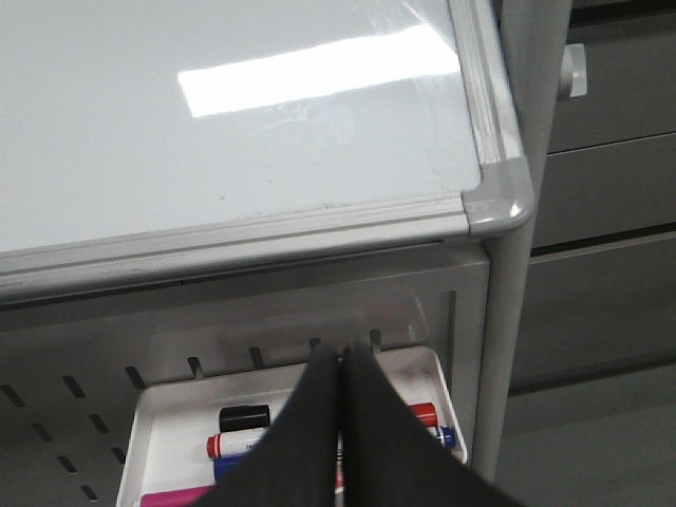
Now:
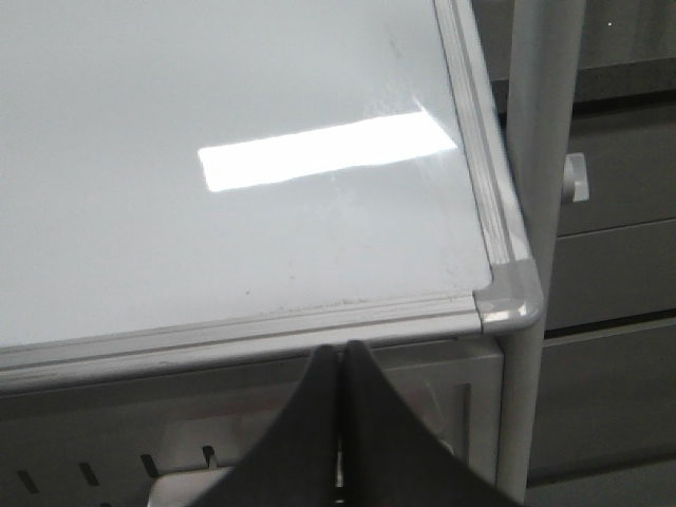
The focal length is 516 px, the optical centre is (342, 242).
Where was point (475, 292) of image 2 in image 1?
[463, 193]
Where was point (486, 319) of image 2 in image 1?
[474, 220]
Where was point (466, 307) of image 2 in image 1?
[453, 209]
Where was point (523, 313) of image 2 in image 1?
[513, 213]
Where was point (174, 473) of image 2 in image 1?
[161, 384]
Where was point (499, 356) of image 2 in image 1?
[485, 263]
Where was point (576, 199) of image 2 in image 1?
[573, 94]
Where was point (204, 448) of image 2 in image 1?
[189, 359]
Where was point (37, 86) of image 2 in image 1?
out of view
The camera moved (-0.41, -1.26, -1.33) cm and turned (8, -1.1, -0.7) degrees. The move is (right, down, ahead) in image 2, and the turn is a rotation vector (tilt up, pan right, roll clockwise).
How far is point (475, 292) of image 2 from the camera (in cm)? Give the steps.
Match in image 1: (463, 193)
Lens distortion: small
Corrected for the turn = (463, 193) rotated by (-8, 1.1, 0.7) degrees = (473, 267)
Parallax in y = 267 - 292 = -25 px
Pixels from centre = 267 - 242 = 25 px
Depth = (focal length · move down - pixels from centre · move ahead) / parallax = (516 · (-1.26) - 25 · (-1.33)) / (-25) = (-650.16 - (-33.25)) / (-25) = -616.91 / (-25) = 24.7 cm
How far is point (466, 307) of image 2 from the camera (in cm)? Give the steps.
Match in image 1: (453, 209)
Lens distortion: small
Corrected for the turn = (453, 209) rotated by (-8, 1.1, 0.7) degrees = (463, 283)
Parallax in y = 283 - 307 = -24 px
Pixels from centre = 283 - 242 = 41 px
Depth = (focal length · move down - pixels from centre · move ahead) / parallax = (516 · (-1.26) - 41 · (-1.33)) / (-24) = (-650.16 - (-54.53)) / (-24) = -595.63 / (-24) = 24.8 cm
